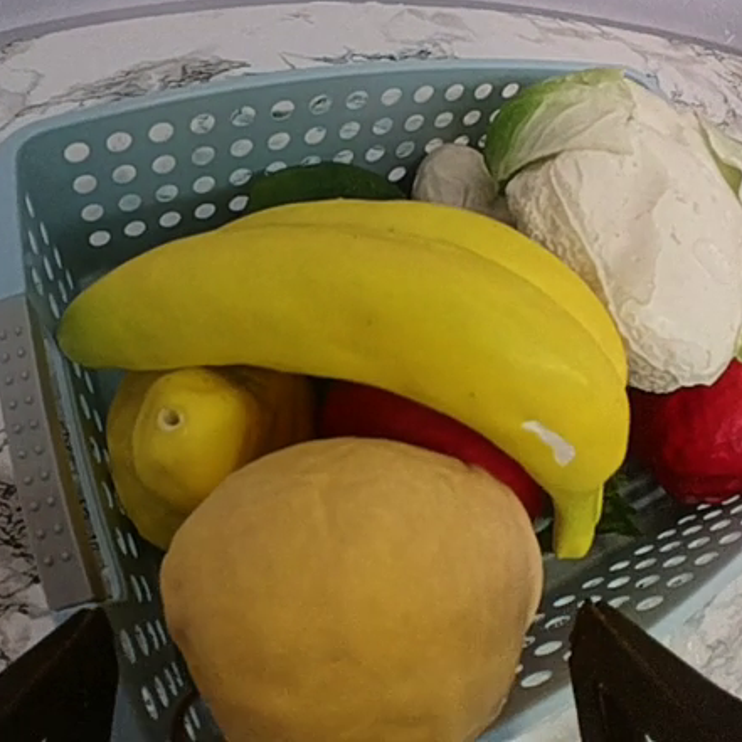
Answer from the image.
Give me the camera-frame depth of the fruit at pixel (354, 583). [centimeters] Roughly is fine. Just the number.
9

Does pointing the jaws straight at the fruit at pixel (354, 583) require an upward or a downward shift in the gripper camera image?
up

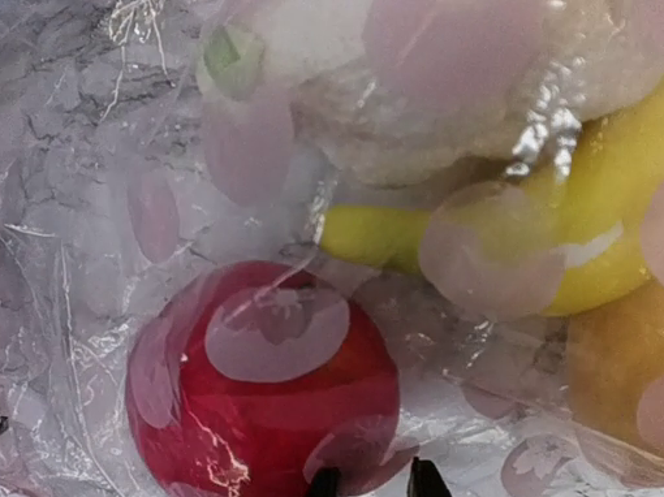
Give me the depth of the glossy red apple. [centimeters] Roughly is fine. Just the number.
9

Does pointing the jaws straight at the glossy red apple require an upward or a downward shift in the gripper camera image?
up

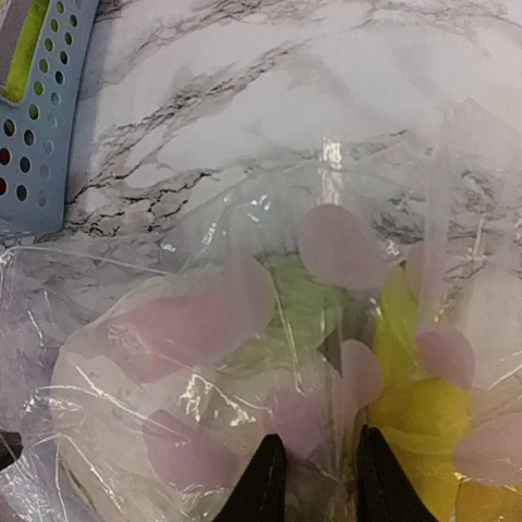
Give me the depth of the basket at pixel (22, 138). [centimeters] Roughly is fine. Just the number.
14

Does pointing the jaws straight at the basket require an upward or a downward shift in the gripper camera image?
up

